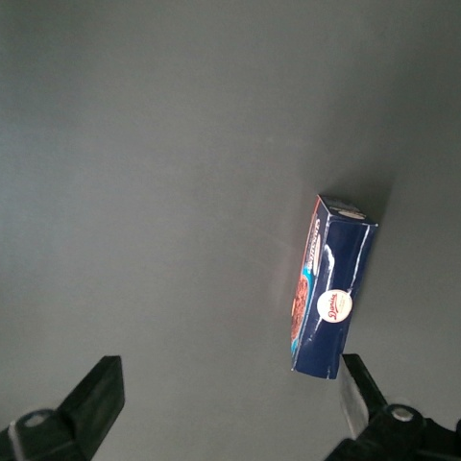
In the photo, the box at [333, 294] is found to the right of the gripper.
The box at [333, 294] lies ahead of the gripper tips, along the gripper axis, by 0.130 meters.
